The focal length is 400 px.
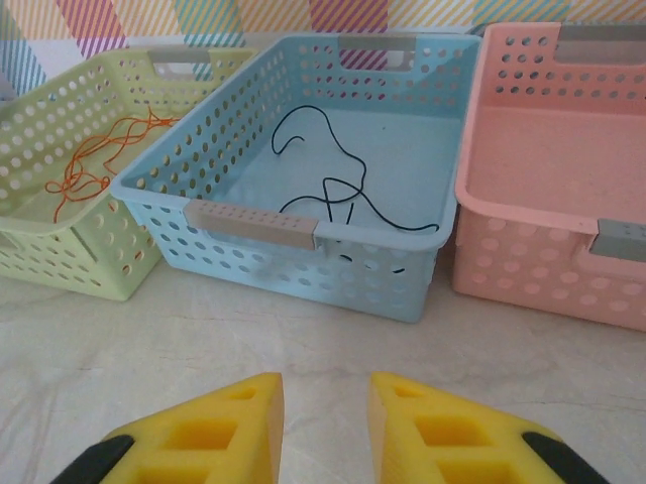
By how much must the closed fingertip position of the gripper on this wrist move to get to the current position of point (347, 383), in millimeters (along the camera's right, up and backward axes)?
(15, -46, -135)

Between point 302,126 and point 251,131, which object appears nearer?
point 251,131

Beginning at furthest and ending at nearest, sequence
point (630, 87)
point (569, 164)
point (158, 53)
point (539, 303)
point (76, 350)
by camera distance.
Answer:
point (158, 53)
point (630, 87)
point (569, 164)
point (76, 350)
point (539, 303)

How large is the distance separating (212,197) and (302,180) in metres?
0.082

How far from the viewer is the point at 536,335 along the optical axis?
236 millimetres

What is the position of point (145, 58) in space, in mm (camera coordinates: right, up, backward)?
(-199, 213, -455)

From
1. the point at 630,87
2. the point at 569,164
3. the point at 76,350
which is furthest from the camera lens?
the point at 630,87

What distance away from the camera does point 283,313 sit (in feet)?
0.877

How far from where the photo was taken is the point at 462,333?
0.242m

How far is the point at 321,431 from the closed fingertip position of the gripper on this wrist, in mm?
134

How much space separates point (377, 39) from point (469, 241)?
276 mm

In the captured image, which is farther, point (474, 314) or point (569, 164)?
point (569, 164)

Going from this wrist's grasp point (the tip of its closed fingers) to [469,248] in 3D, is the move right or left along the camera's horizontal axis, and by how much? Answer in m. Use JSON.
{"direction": "right", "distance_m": 0.083}

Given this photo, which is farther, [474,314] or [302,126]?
[302,126]

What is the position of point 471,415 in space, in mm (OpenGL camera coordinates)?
(27, -30, -69)

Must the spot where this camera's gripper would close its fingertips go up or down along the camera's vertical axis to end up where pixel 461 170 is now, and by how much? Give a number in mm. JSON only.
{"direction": "up", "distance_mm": 75}

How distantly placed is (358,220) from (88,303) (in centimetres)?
21.5

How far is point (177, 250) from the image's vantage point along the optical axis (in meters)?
0.280

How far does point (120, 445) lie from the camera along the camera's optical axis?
0.062 meters

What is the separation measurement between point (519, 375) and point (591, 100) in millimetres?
319

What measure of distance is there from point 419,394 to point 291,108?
0.429 m

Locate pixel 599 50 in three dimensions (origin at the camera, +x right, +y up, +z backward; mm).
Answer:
(261, 179, -365)

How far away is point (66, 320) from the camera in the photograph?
284mm

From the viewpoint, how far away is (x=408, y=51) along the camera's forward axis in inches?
15.55

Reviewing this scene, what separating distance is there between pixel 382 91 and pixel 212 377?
13.27 inches

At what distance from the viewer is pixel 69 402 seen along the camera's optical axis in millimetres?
237

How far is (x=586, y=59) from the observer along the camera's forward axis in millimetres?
372
